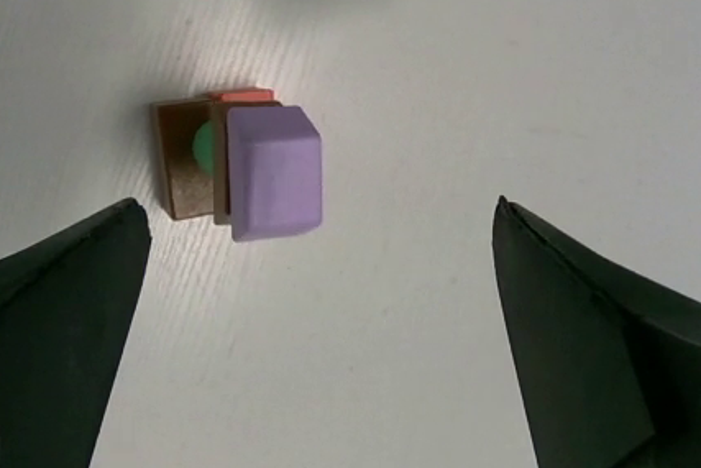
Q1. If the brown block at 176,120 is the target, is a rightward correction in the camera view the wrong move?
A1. yes

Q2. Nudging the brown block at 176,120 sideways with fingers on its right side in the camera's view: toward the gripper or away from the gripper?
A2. away from the gripper

